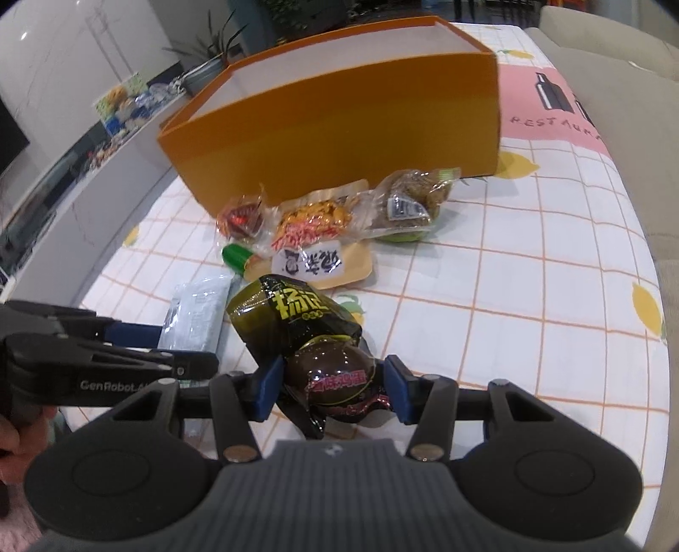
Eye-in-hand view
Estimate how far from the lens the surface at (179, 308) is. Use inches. 9.5in
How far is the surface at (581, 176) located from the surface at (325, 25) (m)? 3.466m
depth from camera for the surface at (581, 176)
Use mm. 215mm
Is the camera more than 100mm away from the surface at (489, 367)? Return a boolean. True
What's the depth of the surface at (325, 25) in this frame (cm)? 247.8cm
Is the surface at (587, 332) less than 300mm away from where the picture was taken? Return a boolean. True
